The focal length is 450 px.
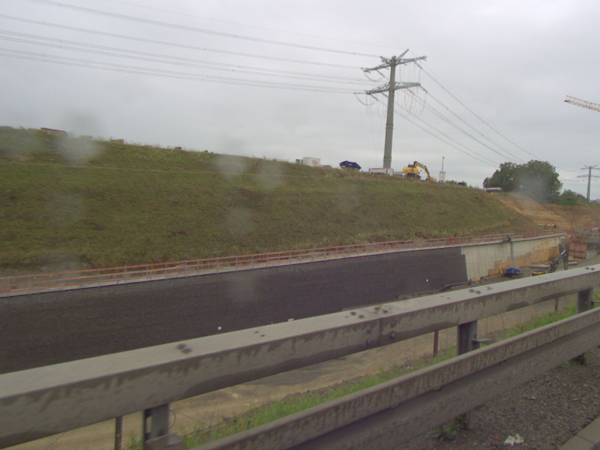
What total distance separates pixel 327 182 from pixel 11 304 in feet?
148

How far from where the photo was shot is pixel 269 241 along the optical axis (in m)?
51.6

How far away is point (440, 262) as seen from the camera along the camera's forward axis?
2490 inches

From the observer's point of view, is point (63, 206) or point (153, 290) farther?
point (63, 206)

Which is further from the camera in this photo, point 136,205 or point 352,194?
point 352,194

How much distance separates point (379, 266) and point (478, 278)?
64.2ft

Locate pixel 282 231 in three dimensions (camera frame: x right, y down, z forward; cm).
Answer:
(-199, 76, 5411)

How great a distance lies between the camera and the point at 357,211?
64968 mm

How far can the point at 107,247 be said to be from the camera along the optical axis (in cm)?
4245

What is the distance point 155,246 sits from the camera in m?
44.7

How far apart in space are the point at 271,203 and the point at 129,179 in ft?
55.8

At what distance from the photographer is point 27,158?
5208 cm

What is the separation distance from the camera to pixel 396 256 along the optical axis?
57.7 m

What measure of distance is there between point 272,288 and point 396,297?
18.7 metres

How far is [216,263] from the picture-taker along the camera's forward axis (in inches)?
1693

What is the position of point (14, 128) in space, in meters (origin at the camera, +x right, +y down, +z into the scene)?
(-33.88, -11.12, 55.38)

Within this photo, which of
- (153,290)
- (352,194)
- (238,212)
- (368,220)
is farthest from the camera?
(352,194)

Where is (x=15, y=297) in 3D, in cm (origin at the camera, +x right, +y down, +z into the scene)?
(-2073, 506, 3451)

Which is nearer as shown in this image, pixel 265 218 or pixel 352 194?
pixel 265 218

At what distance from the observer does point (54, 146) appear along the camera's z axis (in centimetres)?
5529

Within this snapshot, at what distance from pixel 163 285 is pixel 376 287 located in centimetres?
2621

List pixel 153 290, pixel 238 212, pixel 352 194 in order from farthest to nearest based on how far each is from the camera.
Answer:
pixel 352 194, pixel 238 212, pixel 153 290

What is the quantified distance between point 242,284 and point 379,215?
29.2m
